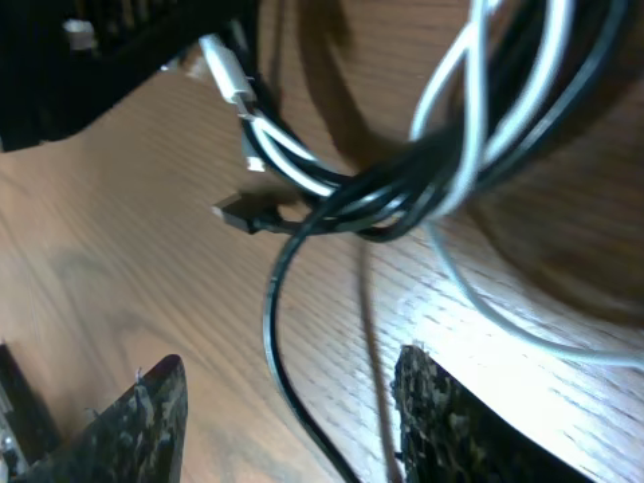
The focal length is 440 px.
The depth of pixel x=380, y=391 is 14.9 cm.
The depth of pixel x=223, y=177 is 18.7 cm.
The depth of pixel x=588, y=71 is 9.7 cm.
The depth of pixel x=409, y=179 is 11.3 cm.
The depth of pixel x=48, y=439 is 36.5 cm.
The depth of pixel x=387, y=59 is 13.4 cm.
